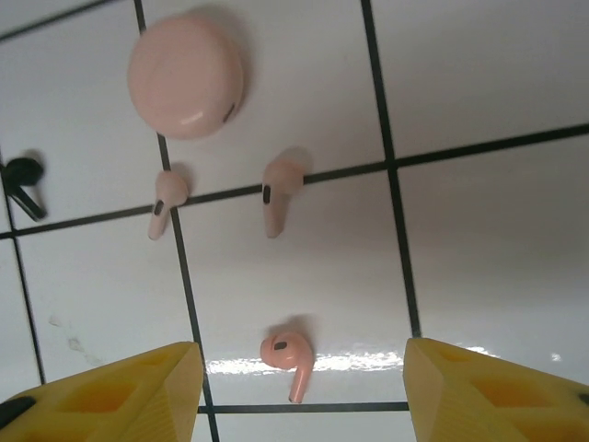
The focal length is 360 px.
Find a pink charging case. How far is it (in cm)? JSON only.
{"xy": [185, 75], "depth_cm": 14.1}
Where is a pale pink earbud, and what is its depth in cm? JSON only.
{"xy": [285, 350], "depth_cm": 15.2}
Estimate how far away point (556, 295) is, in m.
0.133
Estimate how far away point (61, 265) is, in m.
0.189
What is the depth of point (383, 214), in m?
0.147
